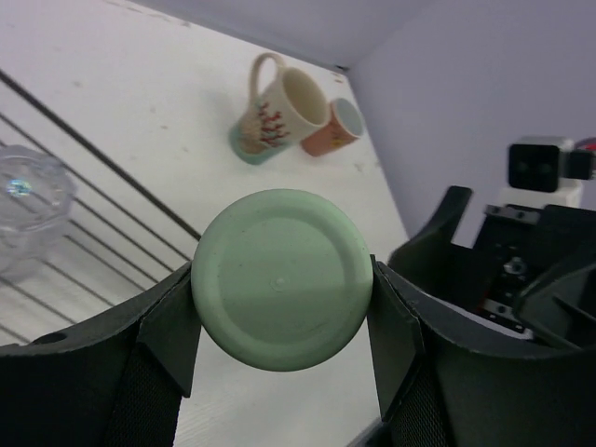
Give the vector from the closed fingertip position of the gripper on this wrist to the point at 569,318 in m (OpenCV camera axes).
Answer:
(0.175, 0.033, 0.077)

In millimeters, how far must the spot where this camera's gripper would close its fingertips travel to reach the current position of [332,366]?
443

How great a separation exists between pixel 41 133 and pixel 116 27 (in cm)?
20.5

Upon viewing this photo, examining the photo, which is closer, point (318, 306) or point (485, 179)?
point (318, 306)

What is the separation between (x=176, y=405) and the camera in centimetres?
10.8

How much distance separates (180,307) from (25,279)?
0.303m

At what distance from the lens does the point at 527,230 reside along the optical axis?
0.294 m

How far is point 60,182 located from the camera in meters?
0.268

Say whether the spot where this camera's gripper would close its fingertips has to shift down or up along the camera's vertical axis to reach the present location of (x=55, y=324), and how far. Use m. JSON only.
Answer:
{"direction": "down", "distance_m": 0.065}

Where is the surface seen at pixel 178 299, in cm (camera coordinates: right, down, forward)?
(-3.8, 2.2, 11.0)

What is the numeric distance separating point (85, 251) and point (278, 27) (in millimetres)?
591

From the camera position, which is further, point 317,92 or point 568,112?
point 568,112

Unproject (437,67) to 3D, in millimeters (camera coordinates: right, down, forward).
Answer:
(303, -361, 819)

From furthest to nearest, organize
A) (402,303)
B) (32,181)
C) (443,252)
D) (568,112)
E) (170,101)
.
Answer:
(568,112), (170,101), (443,252), (32,181), (402,303)

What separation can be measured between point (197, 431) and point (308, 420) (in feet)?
0.532

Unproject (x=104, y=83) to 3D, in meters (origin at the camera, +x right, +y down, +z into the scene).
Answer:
(-0.245, -0.176, 0.442)

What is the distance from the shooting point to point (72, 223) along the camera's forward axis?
0.365 metres

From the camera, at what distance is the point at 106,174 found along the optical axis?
0.406 m

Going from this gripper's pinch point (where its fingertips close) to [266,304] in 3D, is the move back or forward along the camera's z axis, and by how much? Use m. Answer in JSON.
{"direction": "back", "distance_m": 0.033}

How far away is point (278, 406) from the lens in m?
0.461

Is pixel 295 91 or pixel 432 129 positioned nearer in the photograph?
pixel 295 91

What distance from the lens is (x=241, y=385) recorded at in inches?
17.14

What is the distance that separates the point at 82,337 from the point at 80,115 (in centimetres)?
42.2

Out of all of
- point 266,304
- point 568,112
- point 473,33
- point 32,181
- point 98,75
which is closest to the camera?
point 266,304

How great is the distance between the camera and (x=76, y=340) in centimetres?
7.2

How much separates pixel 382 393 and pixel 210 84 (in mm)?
560

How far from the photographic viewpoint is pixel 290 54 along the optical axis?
0.795m
